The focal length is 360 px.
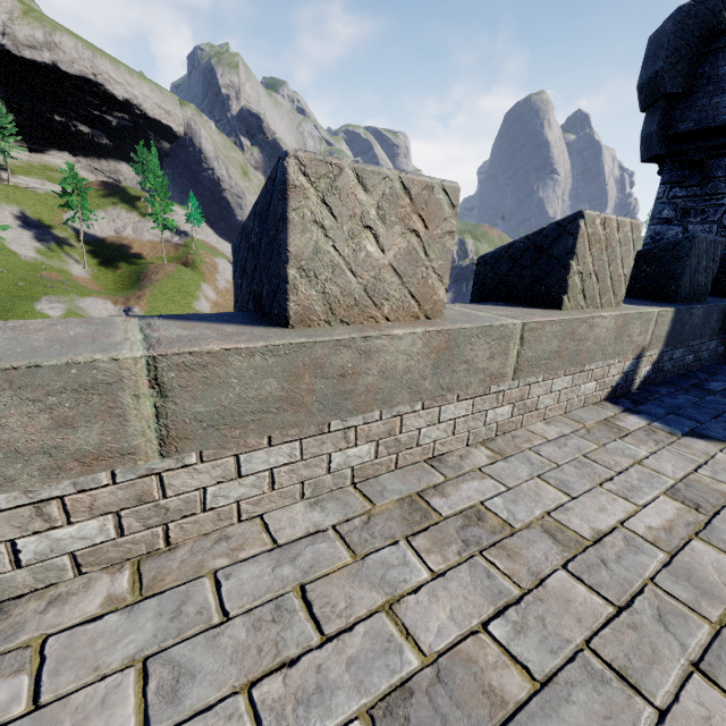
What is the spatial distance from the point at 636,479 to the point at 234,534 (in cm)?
289

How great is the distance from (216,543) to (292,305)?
1.39m

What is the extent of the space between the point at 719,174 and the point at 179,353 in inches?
523

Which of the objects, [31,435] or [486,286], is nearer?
[31,435]

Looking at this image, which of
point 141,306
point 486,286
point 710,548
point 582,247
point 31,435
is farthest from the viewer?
point 141,306

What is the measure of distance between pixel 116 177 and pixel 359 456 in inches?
3518

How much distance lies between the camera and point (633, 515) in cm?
237

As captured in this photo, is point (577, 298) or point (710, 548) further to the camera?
point (577, 298)

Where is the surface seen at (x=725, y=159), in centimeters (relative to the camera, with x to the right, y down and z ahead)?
(906, -509, 908)

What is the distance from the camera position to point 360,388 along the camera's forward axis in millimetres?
2283

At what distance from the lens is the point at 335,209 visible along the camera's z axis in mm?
2150

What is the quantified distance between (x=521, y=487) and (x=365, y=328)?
1578 millimetres

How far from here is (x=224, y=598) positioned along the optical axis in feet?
5.36

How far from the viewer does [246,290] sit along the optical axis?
9.15 feet

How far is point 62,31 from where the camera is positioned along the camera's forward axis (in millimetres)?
54219

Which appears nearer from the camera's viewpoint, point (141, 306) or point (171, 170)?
point (141, 306)

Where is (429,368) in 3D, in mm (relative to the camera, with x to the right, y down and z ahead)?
(469, 36, 2564)

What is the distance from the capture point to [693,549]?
2.11m

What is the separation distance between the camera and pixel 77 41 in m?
55.2

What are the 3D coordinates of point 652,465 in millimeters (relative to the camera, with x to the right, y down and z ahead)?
(2380, 843, 2980)

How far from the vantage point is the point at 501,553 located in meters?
2.01

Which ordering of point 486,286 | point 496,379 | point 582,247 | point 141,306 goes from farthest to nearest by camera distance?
point 141,306 → point 486,286 → point 582,247 → point 496,379

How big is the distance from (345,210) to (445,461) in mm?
1955
